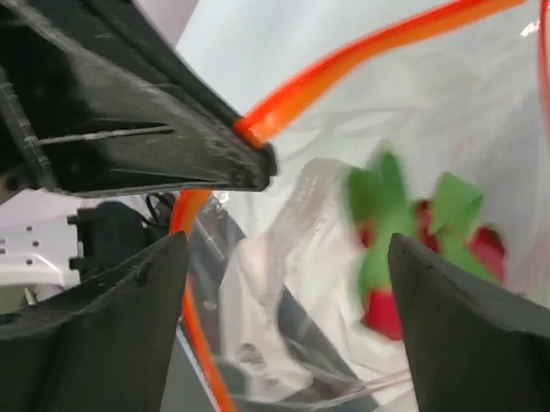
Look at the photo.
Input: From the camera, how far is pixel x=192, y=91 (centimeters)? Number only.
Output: 15.0
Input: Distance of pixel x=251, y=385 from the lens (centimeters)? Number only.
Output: 46.3
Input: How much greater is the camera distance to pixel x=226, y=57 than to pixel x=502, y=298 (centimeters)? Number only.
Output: 48.5
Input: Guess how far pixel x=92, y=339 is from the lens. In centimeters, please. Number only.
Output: 8.2
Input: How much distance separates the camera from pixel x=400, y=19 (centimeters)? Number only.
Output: 39.5
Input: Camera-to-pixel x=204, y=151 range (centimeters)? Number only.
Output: 15.2
